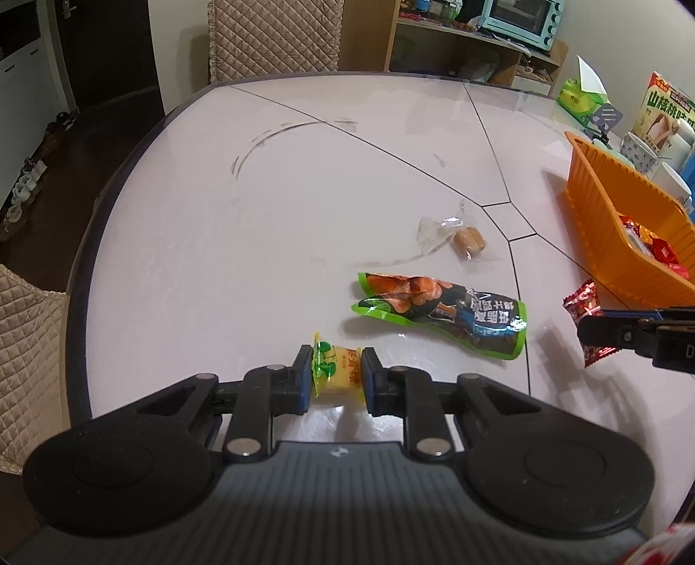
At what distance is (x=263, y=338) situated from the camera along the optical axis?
186 mm

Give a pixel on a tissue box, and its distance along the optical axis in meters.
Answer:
(580, 98), 0.522 meters

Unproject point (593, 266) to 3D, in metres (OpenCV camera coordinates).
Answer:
(0.253, -0.008, 0.250)

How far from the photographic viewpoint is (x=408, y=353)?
18.9cm

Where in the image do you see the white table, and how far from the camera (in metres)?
(260, 226), 0.239 metres

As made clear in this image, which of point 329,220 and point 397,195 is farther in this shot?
point 397,195

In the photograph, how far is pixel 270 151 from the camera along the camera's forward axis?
299 mm

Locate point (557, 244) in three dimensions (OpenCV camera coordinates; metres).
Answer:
(0.214, -0.031, 0.266)

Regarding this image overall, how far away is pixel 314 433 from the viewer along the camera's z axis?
156mm

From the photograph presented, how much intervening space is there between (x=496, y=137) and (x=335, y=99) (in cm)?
22.7

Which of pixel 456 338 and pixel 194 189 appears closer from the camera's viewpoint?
pixel 456 338

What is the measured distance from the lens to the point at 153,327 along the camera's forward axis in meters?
0.181

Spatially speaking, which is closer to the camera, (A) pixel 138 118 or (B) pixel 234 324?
(B) pixel 234 324

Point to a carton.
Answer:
[664,115]

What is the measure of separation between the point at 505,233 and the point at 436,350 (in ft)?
0.467

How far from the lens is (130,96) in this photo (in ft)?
6.378

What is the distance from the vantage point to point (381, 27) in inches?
31.02

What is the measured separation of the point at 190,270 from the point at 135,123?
2167 mm

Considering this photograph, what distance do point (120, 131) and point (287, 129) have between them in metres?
2.039

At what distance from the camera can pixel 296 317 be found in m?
0.197
